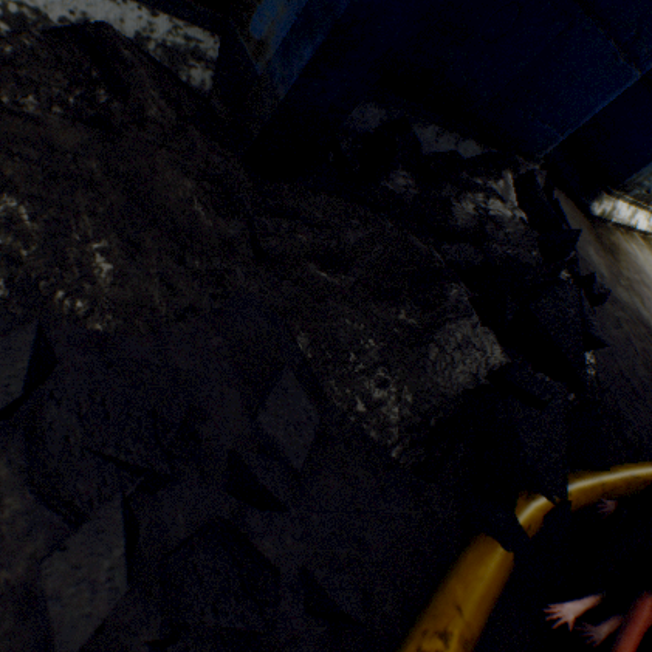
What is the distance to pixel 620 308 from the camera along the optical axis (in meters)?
2.53

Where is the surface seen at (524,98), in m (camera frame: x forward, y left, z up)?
(1.88, -0.68, 0.80)

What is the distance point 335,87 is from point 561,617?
1016 mm

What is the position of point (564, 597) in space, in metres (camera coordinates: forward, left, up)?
(1.02, -0.46, -0.54)

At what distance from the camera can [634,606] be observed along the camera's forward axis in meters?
0.83

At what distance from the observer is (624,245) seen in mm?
3507

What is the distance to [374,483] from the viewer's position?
84 centimetres

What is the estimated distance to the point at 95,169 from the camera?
2.29 feet

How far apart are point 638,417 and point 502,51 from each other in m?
1.31

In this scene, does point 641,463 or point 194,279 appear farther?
point 641,463

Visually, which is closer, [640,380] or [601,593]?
[601,593]

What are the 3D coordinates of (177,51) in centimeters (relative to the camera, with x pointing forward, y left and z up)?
(101, 31, 56)

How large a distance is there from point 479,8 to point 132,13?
3.04 feet

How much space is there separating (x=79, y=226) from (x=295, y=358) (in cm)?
41

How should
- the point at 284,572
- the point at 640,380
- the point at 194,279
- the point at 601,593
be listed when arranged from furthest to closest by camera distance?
1. the point at 640,380
2. the point at 601,593
3. the point at 194,279
4. the point at 284,572

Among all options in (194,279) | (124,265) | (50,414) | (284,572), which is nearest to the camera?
(50,414)

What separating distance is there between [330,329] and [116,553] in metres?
0.56

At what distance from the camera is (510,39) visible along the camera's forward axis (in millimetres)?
1558

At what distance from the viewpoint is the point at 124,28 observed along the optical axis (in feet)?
3.01

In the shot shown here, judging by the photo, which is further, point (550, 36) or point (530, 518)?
point (550, 36)

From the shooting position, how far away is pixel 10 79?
2.54ft

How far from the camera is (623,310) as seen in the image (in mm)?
2549

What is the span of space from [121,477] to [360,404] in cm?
47
